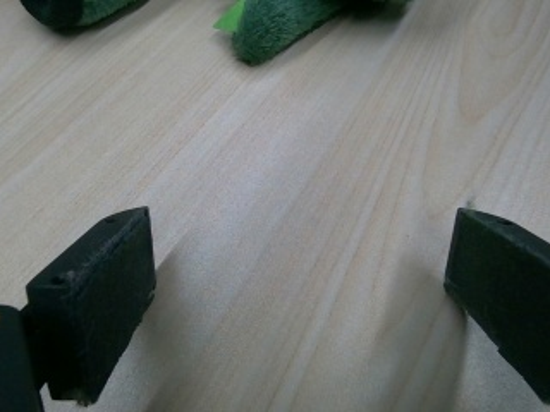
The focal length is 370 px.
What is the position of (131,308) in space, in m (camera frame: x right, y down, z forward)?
(-0.030, 0.021, 0.076)

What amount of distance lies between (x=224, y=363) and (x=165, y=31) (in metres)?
0.129

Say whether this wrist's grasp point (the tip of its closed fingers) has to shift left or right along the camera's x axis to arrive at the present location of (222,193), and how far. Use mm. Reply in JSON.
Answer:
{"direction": "left", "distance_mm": 24}

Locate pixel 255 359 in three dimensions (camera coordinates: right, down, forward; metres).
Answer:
(-0.005, 0.039, 0.094)

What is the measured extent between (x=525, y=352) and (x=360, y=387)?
0.127 ft

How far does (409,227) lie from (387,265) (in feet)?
0.048

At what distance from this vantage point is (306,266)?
0.106 m

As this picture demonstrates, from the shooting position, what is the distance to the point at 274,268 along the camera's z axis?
0.346 ft

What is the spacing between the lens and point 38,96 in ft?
0.439

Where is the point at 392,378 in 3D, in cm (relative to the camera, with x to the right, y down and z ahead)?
(2.9, 4.3, 9.3)

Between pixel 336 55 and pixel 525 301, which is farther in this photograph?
pixel 336 55

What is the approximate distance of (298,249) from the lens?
10.8 cm

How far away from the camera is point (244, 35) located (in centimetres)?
13.4

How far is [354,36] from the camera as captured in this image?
15.1 cm

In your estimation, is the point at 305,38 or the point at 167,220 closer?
the point at 167,220

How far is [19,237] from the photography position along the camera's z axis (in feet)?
0.355

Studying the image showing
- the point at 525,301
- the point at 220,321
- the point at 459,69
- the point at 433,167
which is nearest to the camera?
the point at 525,301

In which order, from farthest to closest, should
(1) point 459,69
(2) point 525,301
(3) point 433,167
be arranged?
(1) point 459,69
(3) point 433,167
(2) point 525,301

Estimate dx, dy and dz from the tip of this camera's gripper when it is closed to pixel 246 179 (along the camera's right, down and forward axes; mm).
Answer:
(-17, -16, 5)

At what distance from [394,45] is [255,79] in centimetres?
5.9

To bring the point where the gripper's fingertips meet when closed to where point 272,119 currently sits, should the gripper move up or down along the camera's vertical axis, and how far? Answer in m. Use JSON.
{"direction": "up", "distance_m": 0.038}

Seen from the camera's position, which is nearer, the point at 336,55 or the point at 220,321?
the point at 220,321

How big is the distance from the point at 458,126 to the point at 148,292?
114mm

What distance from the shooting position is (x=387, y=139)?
0.127 meters

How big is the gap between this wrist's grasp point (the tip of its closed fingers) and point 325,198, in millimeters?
13

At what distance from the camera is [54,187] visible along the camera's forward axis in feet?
0.382

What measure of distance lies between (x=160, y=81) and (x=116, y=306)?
96 mm
